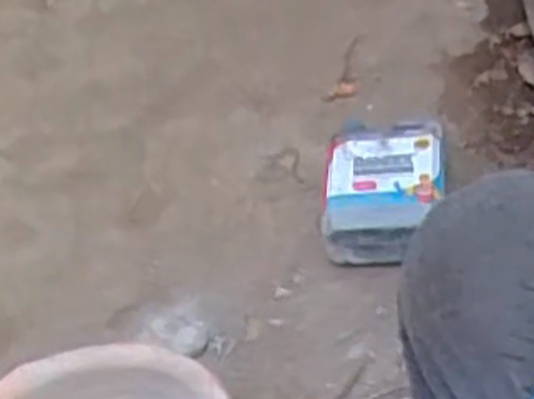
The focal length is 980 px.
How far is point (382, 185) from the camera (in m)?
1.00
